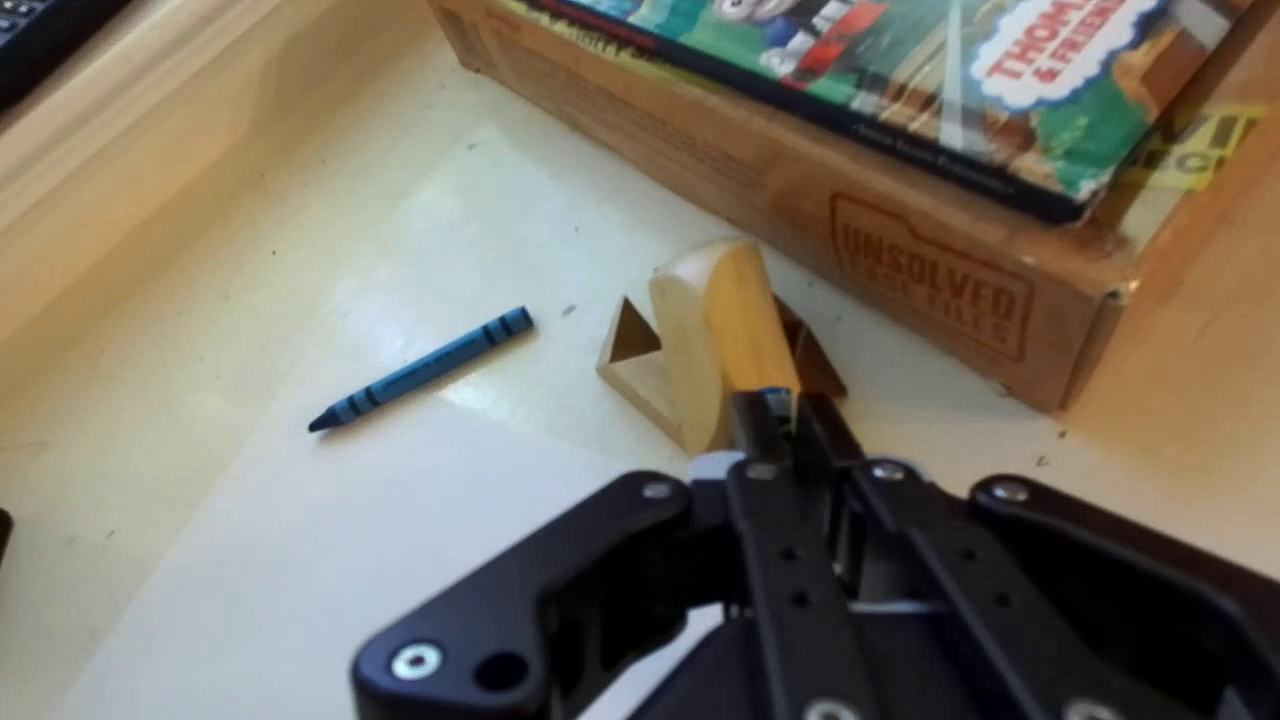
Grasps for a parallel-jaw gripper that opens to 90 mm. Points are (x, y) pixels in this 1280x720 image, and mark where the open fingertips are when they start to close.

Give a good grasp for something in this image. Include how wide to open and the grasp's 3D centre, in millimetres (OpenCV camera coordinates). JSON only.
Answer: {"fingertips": [[415, 347], [433, 409]], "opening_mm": 29, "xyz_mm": [-77, 5, 255]}

